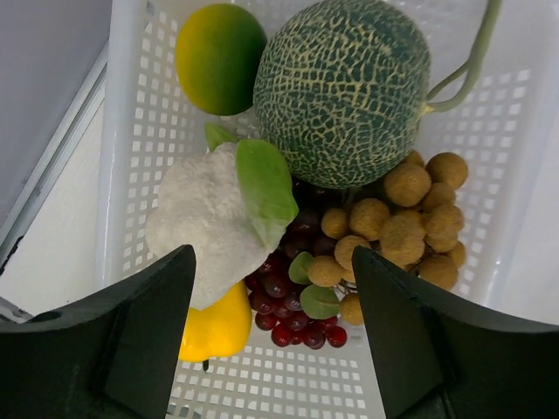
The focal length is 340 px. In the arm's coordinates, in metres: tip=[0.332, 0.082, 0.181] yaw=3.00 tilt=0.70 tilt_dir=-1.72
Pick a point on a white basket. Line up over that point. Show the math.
White basket: pixel (498, 130)
Where the gripper would land: (276, 231)
Gap right in the picture ≈ 0.146 m
Gap up in the picture ≈ 0.063 m
Picture right, in the arm's axes = (cos(yaw), sin(yaw)) = (cos(3.00), sin(3.00)) = (-0.990, 0.141)
Picture up, in the arm's axes = (-sin(yaw), cos(yaw)) = (-0.141, -0.990)
Move = gap right × picture right + gap up × picture up = 0.146 × (-0.990, 0.141) + 0.063 × (-0.141, -0.990) = (-0.153, -0.042) m
Target = tip + move = (0.332, 0.082) + (-0.153, -0.042) = (0.179, 0.040) m
Length of the move = √((-0.153)² + (-0.042)²) = 0.159 m
Lined up already (within 0.02 m)? 0.159 ≥ 0.02, so no
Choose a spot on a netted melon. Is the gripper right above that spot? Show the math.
Netted melon: pixel (342, 96)
Where the gripper would land: (276, 231)
Gap right in the picture ≈ 0.033 m
Gap up in the picture ≈ 0.074 m
Picture right, in the arm's axes = (cos(yaw), sin(yaw)) = (cos(3.00), sin(3.00)) = (-0.990, 0.141)
Picture up, in the arm's axes = (-sin(yaw), cos(yaw)) = (-0.141, -0.990)
Move = gap right × picture right + gap up × picture up = 0.033 × (-0.990, 0.141) + 0.074 × (-0.141, -0.990) = (-0.043, -0.069) m
Target = tip + move = (0.332, 0.082) + (-0.043, -0.069) = (0.289, 0.013) m
Length of the move = √((-0.043)² + (-0.069)²) = 0.081 m
Lined up (within 0.02 m)? 0.081 ≥ 0.02, so no
